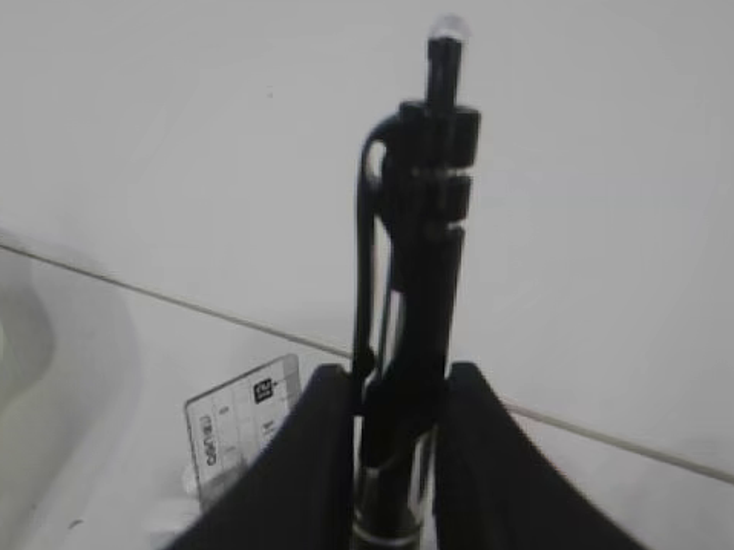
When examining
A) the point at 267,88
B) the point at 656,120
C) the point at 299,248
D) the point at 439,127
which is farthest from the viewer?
the point at 267,88

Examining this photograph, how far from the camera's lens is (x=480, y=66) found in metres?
0.487

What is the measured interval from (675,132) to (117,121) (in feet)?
1.103

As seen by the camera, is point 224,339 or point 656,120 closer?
point 224,339

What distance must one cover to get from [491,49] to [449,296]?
1.407ft

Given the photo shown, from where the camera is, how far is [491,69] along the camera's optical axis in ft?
1.587

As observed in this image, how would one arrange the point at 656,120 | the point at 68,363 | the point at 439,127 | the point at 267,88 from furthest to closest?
the point at 267,88 > the point at 656,120 > the point at 68,363 > the point at 439,127

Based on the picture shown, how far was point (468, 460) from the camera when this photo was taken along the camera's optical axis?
0.290 ft

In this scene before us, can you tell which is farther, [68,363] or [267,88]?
[267,88]

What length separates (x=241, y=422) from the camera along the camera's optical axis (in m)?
0.169

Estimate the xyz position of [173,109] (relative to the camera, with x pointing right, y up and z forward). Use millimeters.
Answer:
(-120, 103, 470)

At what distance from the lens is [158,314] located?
0.365 metres

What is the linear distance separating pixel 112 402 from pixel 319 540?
283 millimetres

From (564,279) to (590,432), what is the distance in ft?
0.271

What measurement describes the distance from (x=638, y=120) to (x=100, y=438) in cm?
34.0

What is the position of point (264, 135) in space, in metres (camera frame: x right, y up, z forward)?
(-0.062, 0.084, 0.451)

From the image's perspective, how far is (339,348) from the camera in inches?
13.71

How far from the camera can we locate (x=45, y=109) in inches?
18.71

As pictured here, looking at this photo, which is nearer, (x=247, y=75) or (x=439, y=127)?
(x=439, y=127)

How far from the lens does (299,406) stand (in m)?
0.102

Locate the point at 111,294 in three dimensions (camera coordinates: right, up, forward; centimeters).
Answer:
(-12.5, -0.9, 37.5)

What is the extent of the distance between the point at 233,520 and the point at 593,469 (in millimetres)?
255

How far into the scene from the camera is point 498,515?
7.8 cm
